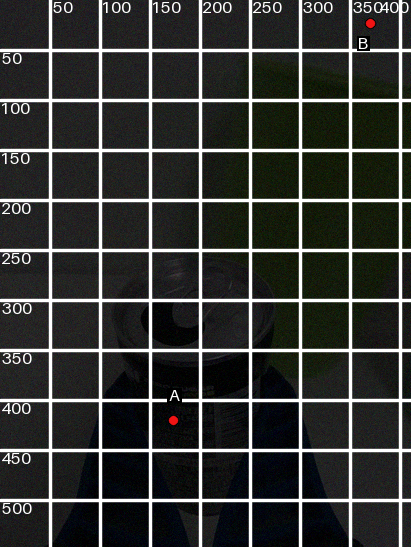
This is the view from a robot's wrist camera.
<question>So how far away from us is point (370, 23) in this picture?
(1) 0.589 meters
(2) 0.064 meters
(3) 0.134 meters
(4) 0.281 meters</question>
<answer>(4)</answer>
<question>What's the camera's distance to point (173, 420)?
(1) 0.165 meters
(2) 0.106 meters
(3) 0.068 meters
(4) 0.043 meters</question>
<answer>(2)</answer>
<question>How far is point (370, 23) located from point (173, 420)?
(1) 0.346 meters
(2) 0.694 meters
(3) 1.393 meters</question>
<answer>(1)</answer>
